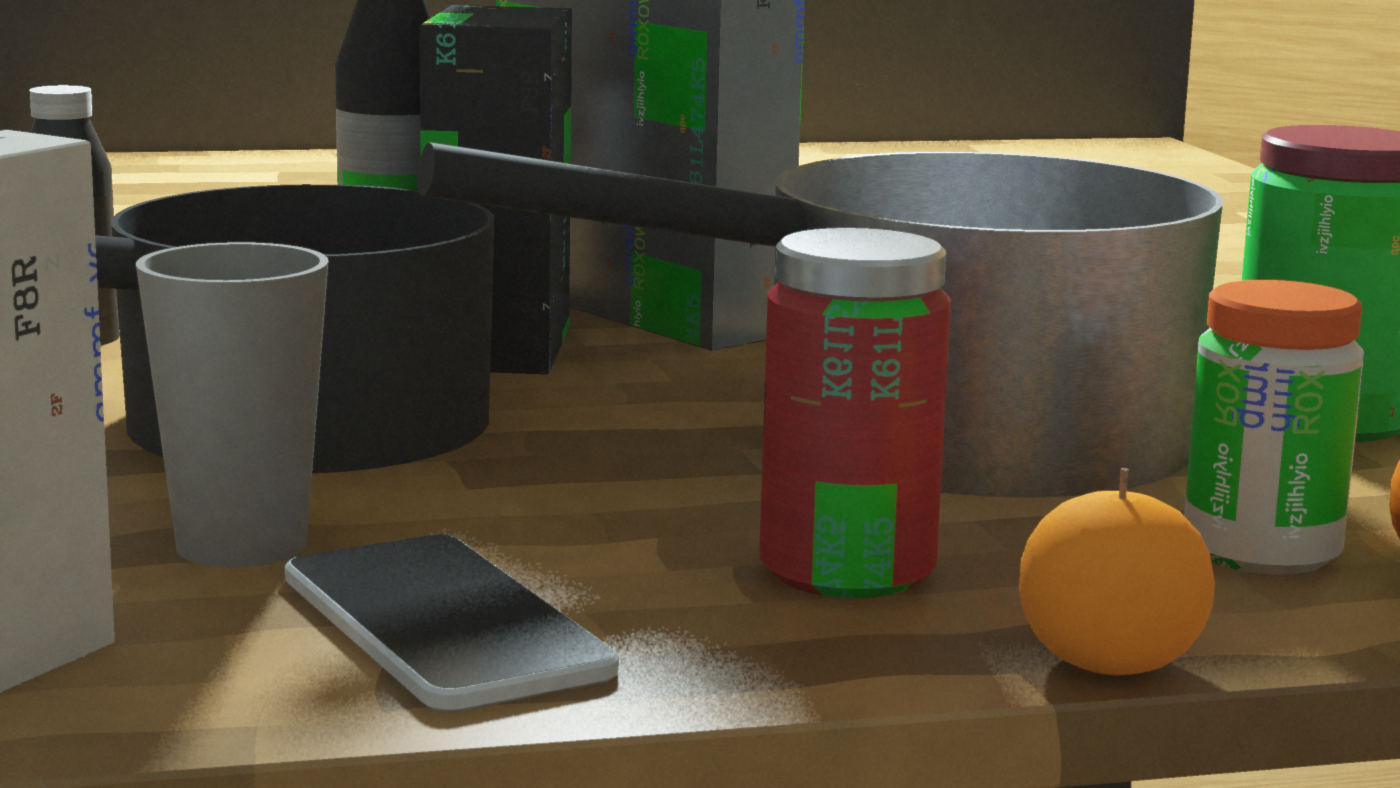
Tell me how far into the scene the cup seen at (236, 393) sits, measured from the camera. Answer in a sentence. The picture puts the cup seen at (236, 393) at a depth of 83 cm.
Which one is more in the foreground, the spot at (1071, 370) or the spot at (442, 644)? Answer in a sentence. Of the spot at (1071, 370) and the spot at (442, 644), the camera is closer to the spot at (442, 644).
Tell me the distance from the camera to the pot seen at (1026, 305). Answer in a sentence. The pot seen at (1026, 305) is at a depth of 93 cm.
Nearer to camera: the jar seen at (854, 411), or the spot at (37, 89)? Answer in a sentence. When the jar seen at (854, 411) and the spot at (37, 89) are compared by distance to the camera, the closer is the jar seen at (854, 411).
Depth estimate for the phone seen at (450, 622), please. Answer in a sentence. The depth of the phone seen at (450, 622) is 78 cm.
